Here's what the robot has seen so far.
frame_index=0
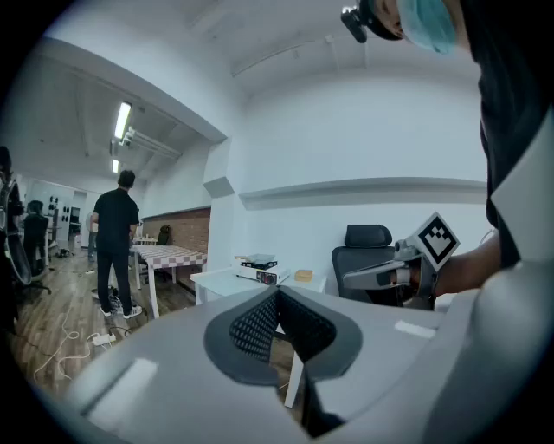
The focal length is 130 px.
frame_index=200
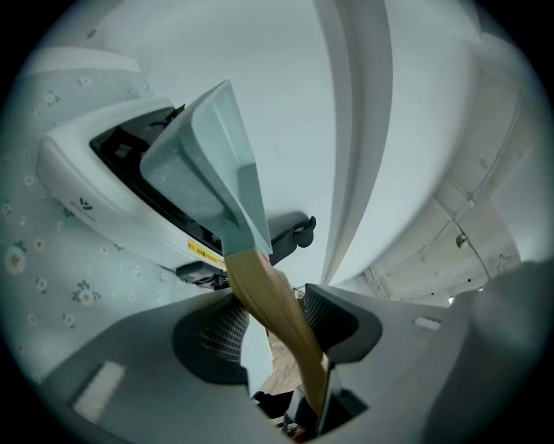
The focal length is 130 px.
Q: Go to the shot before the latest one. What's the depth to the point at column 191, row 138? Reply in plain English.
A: It's 2276 millimeters away.
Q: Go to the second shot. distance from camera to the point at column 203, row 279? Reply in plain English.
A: The point at column 203, row 279 sits about 180 millimeters away.
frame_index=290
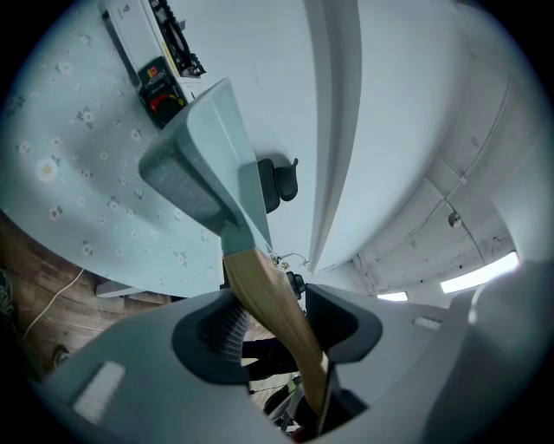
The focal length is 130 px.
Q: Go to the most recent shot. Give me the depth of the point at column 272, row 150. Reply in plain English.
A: I'd estimate 700 millimeters.
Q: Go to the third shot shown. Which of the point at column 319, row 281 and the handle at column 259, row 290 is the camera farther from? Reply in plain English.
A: The point at column 319, row 281 is deeper.
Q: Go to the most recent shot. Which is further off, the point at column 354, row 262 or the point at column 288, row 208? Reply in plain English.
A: The point at column 354, row 262 is the farther one.
